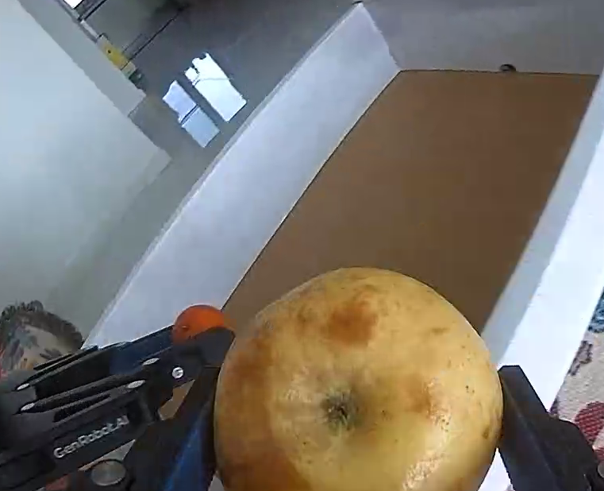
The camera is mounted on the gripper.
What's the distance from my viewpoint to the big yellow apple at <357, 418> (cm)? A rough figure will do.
9 cm
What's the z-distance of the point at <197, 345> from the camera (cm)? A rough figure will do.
24 cm
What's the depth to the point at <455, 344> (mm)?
93 mm
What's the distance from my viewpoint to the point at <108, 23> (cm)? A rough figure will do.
450 cm
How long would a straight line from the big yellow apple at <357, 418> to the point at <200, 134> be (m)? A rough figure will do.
2.34 m
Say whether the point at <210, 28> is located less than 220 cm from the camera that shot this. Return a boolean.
False
